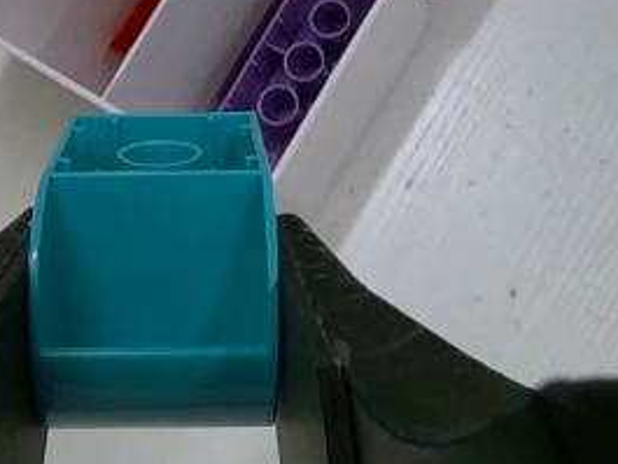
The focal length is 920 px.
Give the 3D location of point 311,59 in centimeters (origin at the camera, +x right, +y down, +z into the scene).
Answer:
(0.0, -5.5, 29.0)

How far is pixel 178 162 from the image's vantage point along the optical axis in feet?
0.505

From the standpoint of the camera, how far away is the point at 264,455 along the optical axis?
12.40 inches

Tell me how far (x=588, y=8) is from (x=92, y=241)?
24.4cm

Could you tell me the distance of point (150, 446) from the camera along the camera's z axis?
322 mm

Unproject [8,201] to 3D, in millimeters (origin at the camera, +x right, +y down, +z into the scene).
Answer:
(-116, -11, 343)

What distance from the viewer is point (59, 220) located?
0.398 feet

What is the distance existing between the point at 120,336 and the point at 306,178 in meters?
0.165

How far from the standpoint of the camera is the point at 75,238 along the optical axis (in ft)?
0.398

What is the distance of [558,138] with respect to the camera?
31.3 centimetres

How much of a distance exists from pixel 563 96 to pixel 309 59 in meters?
0.089

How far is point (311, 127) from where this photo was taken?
257mm

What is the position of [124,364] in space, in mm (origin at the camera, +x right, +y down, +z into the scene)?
(-24, 17, 119)

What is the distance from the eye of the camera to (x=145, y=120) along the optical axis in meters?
0.152

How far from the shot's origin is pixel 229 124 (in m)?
0.155

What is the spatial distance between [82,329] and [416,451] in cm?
7.8

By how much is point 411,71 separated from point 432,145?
0.028 m
